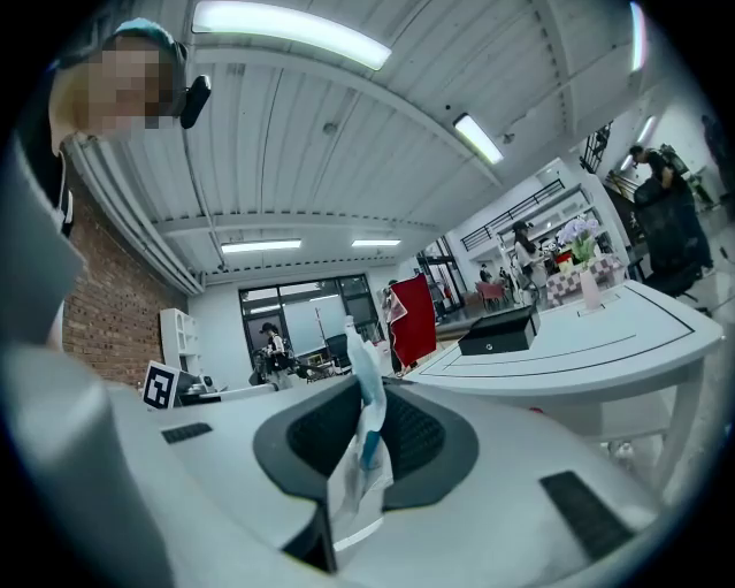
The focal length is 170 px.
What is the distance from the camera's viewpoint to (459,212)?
384.1cm

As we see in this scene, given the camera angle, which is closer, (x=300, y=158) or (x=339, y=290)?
(x=300, y=158)

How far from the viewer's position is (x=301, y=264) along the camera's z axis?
424.5cm

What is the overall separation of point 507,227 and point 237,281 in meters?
5.944

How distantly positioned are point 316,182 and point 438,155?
1806 millimetres

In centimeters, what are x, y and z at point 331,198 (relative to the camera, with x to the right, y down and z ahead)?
(-54.7, -146.0, 241.9)

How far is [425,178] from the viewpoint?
2478mm

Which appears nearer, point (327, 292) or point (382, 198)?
point (382, 198)

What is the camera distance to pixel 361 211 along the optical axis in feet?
9.637

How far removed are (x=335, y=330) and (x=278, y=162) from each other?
3.933 m

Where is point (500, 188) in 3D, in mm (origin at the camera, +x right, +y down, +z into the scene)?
(2941, -2315, 2881)

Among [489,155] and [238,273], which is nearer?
[489,155]

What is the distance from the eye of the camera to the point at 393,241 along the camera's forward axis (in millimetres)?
3671

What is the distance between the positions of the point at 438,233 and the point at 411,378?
4.744 m

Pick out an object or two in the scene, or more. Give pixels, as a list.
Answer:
- black box (498, 333)

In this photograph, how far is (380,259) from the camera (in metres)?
5.557

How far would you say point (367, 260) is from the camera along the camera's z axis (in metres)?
5.389

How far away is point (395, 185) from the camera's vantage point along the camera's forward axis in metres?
2.500
